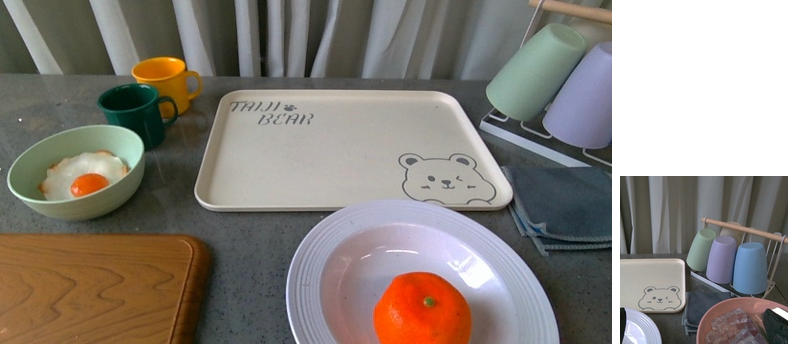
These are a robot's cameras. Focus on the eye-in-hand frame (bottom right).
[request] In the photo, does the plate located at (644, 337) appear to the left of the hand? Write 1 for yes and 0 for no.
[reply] 1
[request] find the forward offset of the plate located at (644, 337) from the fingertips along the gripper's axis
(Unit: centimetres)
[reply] Around 14.7cm to go.
